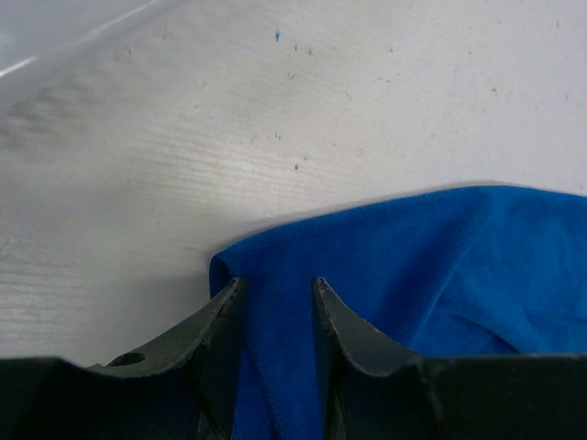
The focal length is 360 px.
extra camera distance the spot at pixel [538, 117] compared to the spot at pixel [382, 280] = 5.9 cm
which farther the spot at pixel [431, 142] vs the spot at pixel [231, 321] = the spot at pixel [431, 142]
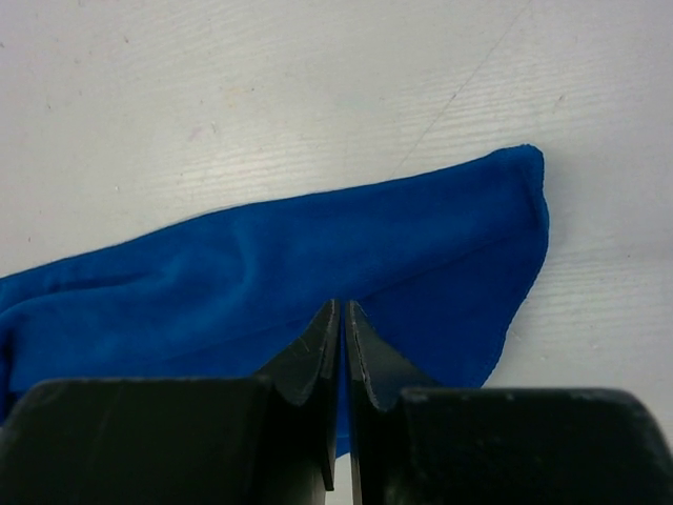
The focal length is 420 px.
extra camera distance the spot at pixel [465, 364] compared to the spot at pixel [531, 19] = 3.3 cm
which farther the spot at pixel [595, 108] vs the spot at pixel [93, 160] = the spot at pixel [93, 160]
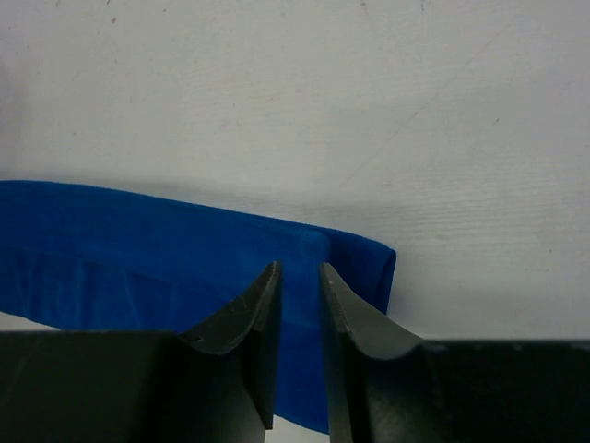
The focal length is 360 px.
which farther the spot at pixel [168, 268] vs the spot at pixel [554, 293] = the spot at pixel [168, 268]
